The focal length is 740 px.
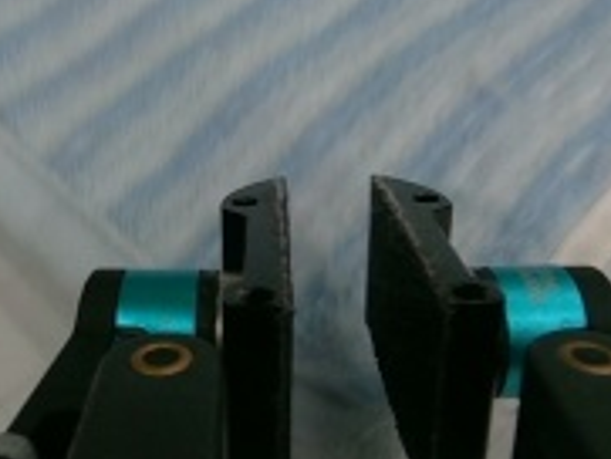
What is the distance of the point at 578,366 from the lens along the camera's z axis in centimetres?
6.4

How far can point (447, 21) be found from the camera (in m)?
0.16

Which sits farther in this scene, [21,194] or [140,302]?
[21,194]

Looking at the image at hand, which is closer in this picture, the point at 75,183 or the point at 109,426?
the point at 109,426

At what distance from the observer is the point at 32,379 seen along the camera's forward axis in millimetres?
120

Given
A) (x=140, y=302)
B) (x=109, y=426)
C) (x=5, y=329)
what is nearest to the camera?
(x=109, y=426)

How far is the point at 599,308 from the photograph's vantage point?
0.08 meters

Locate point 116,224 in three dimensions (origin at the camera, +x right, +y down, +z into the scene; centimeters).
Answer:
(-3.6, -0.1, 13.6)

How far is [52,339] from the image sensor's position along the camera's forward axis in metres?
0.12

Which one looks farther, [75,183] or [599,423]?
[75,183]

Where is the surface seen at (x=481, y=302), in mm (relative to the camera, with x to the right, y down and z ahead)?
(17, 7, 74)

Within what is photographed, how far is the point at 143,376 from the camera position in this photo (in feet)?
0.20

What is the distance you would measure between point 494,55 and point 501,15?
0.01m

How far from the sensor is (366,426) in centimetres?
9.9

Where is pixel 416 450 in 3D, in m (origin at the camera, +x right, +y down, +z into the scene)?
(0.012, 0.024, 0.080)

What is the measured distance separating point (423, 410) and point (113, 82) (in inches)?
4.23

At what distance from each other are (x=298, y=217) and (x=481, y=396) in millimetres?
61

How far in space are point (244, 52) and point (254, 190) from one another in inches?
2.70

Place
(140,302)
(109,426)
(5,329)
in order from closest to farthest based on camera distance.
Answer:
(109,426) → (140,302) → (5,329)

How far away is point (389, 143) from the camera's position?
0.14 m

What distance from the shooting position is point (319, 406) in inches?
3.97

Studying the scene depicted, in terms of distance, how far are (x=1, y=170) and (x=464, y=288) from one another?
105 millimetres
